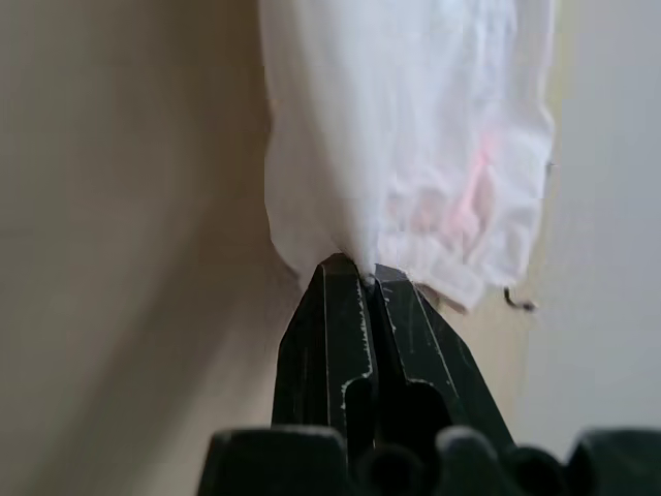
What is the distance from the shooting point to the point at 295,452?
47 millimetres

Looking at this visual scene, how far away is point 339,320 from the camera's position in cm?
6.6

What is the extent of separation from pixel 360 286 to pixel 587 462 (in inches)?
1.58

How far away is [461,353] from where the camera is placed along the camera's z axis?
0.063 meters

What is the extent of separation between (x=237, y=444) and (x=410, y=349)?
0.028 m

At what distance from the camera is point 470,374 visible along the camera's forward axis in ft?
0.200

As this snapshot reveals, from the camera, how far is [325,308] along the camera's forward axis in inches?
2.68

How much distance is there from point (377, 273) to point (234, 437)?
39 millimetres

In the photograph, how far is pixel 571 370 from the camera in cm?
61.2

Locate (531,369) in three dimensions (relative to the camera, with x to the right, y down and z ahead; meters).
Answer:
(0.331, 0.198, 0.648)

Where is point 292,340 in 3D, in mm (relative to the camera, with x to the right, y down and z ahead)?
(-5, 15, 66)

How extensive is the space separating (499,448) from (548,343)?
2.199 feet

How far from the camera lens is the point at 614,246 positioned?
0.580m

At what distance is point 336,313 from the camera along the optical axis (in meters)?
0.067

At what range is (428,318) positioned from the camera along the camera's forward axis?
0.068 meters

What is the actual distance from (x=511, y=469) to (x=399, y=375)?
0.018 meters

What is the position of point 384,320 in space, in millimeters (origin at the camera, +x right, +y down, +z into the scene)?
(10, 12, 68)
